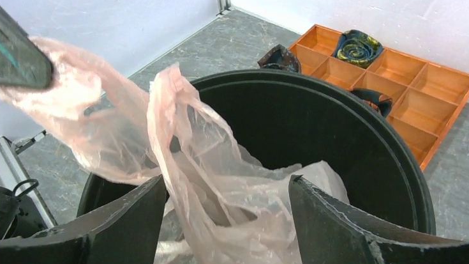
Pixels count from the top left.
Lateral shift needed to align the end effector with the trash bag at pixel [254, 254] (cm)? Roughly is fine.
2 cm to the right
Lateral shift needed to align the end effector with the trash bin at pixel [299, 121]?
Options: 7 cm to the right | 7 cm to the left
7 cm to the right
Tell me the along-axis distance from the gripper's tips to the trash bin at pixel [299, 121].
Options: 11 cm | 17 cm
11 cm
